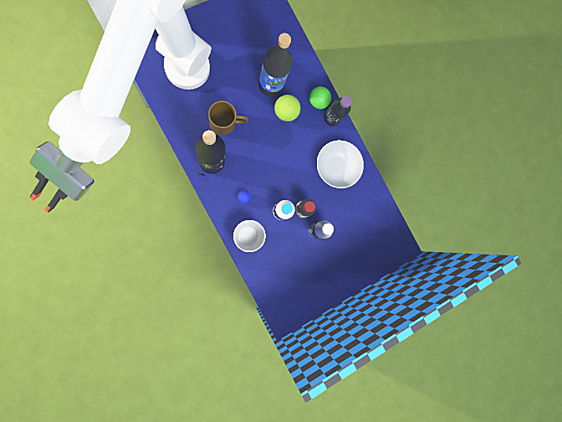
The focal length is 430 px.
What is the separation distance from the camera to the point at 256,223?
3.966 feet

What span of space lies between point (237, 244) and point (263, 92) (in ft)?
1.552

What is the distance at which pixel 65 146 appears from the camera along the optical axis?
0.860 meters

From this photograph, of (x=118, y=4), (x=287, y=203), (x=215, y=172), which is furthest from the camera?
(x=215, y=172)

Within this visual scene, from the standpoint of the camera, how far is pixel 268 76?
1181 mm

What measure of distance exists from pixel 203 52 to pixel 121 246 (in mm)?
1071

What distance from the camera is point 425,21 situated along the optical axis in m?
2.177

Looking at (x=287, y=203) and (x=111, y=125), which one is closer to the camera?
(x=111, y=125)

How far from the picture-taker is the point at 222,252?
1.952 meters

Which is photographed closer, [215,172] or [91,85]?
[91,85]

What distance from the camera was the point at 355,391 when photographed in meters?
1.989

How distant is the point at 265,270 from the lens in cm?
127.9

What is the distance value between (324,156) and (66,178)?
71.2cm

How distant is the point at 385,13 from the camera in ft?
7.051

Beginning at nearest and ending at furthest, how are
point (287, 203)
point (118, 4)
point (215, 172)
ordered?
point (118, 4)
point (287, 203)
point (215, 172)

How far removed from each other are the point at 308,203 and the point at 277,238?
0.548 feet

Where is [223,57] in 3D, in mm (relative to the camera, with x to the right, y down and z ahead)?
(-174, -468, 1309)

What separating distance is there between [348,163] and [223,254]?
0.851 meters

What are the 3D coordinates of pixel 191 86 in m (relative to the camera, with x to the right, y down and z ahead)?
(-0.263, -0.364, 1.263)

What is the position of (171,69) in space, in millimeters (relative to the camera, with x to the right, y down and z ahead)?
(-316, -408, 1249)

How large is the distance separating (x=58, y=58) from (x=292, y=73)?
3.921ft

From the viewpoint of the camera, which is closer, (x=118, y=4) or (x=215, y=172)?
(x=118, y=4)

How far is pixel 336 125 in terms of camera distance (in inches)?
52.87
